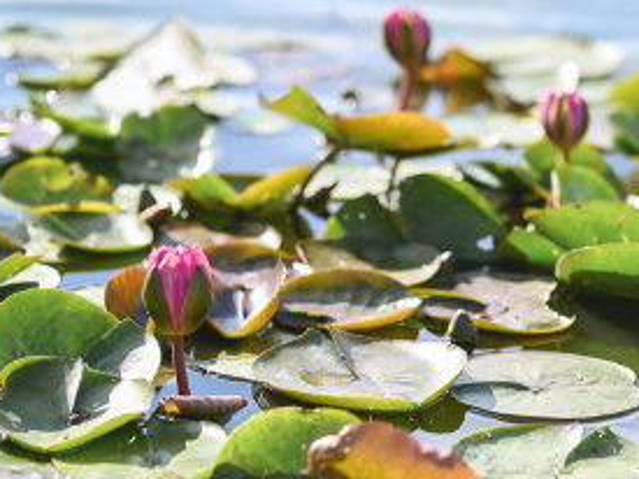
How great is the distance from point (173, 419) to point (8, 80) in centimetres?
207

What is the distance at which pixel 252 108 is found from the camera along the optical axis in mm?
3740

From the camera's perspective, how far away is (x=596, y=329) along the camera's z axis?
8.26 feet

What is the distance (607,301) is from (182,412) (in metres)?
0.91

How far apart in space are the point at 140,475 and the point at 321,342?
1.38 ft

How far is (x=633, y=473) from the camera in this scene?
1934 millimetres

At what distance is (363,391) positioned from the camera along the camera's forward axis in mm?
2119

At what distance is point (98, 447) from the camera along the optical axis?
1999 mm

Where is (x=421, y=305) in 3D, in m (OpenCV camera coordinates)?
(0.18, 0.11, 2.55)

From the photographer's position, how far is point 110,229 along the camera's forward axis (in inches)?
112

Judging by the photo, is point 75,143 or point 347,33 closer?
point 75,143

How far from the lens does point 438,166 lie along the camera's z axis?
3.28 m

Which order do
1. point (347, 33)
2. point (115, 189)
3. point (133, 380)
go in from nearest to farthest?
point (133, 380)
point (115, 189)
point (347, 33)

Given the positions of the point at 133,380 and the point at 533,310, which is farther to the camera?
the point at 533,310

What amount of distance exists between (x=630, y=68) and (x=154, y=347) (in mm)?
2451

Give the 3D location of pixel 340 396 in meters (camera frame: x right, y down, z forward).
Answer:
(0.03, 0.22, 2.07)

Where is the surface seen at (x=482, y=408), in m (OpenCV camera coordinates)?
(0.24, 0.25, 2.16)

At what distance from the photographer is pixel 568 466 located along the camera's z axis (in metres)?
1.95

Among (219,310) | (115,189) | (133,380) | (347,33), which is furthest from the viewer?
(347,33)

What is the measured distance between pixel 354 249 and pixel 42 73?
151 centimetres

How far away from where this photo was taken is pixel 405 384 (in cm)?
214

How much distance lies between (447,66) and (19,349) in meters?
2.16

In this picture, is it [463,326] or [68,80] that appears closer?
[463,326]
